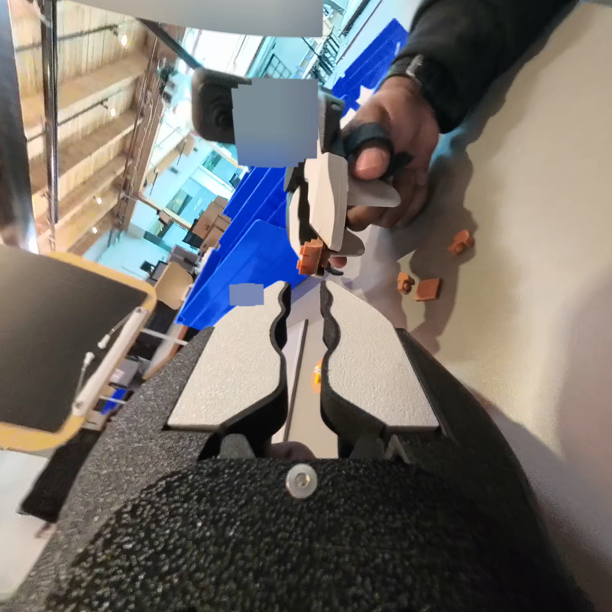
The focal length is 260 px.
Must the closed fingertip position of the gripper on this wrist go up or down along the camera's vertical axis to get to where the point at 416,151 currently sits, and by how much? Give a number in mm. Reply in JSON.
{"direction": "up", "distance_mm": 112}

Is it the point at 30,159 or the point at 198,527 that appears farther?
the point at 30,159

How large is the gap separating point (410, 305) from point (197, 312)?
34.4 centimetres

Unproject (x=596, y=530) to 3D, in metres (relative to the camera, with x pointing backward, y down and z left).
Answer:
(-0.084, 0.074, -0.095)

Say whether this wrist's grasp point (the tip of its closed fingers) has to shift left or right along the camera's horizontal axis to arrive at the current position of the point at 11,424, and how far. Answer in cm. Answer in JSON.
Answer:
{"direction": "left", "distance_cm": 46.1}

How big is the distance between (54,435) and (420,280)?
1.938ft

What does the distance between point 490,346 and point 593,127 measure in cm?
14.2

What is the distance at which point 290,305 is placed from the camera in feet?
1.168

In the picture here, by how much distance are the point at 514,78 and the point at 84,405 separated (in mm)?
699

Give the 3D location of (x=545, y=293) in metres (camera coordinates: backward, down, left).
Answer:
(-0.127, -0.006, -0.119)

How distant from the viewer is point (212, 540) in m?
0.042

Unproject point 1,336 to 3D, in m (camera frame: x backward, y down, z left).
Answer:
(-0.442, 0.052, 0.524)

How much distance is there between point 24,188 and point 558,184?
13.114ft

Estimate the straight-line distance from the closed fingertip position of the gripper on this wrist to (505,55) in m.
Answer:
0.254

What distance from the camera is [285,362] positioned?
8.0cm

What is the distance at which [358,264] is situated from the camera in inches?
10.72

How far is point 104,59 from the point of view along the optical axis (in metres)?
3.892

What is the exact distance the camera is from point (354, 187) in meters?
0.153

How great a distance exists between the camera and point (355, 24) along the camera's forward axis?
3017 millimetres

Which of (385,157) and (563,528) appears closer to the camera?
(563,528)

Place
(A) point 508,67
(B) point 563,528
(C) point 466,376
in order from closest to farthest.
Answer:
(B) point 563,528 → (C) point 466,376 → (A) point 508,67

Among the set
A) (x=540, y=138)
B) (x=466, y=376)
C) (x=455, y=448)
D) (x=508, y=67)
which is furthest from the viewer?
(x=508, y=67)

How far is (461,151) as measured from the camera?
23.0 centimetres

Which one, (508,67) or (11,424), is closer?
(508,67)

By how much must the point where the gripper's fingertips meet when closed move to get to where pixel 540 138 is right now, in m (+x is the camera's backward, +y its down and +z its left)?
(-0.029, -0.102, -0.158)

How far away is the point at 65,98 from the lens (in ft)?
11.424

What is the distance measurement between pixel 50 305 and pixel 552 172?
0.718 metres
